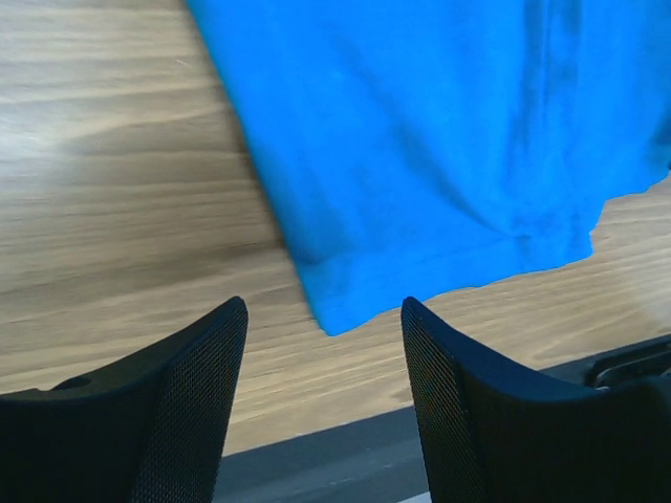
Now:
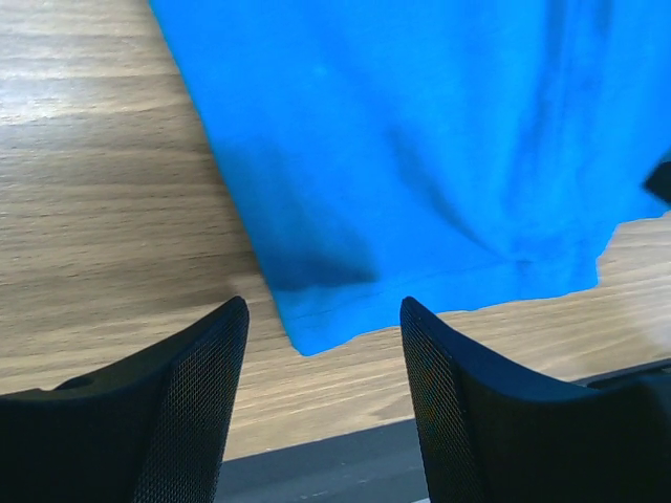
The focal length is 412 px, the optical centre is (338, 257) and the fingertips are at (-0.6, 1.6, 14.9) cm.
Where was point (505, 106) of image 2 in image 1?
[496, 97]
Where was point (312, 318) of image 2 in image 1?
[335, 298]
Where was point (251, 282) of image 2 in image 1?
[281, 268]
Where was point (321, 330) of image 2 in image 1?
[344, 310]
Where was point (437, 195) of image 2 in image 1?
[442, 180]
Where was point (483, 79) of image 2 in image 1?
[476, 74]
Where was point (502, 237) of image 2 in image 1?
[503, 216]
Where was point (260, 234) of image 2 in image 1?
[289, 222]
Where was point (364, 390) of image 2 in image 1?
[385, 371]
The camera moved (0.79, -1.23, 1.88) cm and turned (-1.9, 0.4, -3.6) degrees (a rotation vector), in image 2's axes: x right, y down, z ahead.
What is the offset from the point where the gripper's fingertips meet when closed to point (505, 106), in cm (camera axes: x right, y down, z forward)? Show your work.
Same point in image 1: (496, 97)
Lens distortion: small
Corrected for the turn = (496, 97) rotated by (1.9, -0.4, 3.6) degrees = (505, 92)
Shift in y = 92 - 106 = -14 px
Pixels from centre = 92 - 257 = -165 px
Depth = (focal length * move down - pixels from centre * move ahead) / shift = (412 * (-1.23) - (-165) * 1.88) / (-14) = (-506.76 - (-310.2)) / (-14) = -196.56 / (-14) = 14.0 cm
Right of the camera = (x - centre x) * depth / focal length = (505 - 338) * 14.0 / 412 = 5.7 cm
Down from the camera = (y - centre y) * depth / focal length = (106 - 257) * 14.0 / 412 = -5.1 cm
Offset = (right, down, depth) - fingertips = (5.7, -5.1, 14.0) - (-0.6, 1.6, 14.9) = (6.3, -6.7, -0.9) cm
Would the fingertips close on that exact spot? no
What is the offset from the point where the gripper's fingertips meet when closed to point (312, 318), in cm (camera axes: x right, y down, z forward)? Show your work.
Same point in image 1: (335, 298)
Lens distortion: small
Corrected for the turn = (335, 298) rotated by (1.9, -0.4, 3.6) degrees = (330, 284)
Shift in y = 284 - 318 = -34 px
Pixels from centre = 284 - 257 = 27 px
Depth = (focal length * move down - pixels from centre * move ahead) / shift = (412 * (-1.23) - 27 * 1.88) / (-34) = (-506.76 - 50.76) / (-34) = -557.52 / (-34) = 16.4 cm
Right of the camera = (x - centre x) * depth / focal length = (312 - 338) * 16.4 / 412 = -1.0 cm
Down from the camera = (y - centre y) * depth / focal length = (318 - 257) * 16.4 / 412 = 2.4 cm
Offset = (right, down, depth) - fingertips = (-1.0, 2.4, 16.4) - (-0.6, 1.6, 14.9) = (-0.4, 0.8, 1.5) cm
Would the fingertips close on that exact spot? maybe
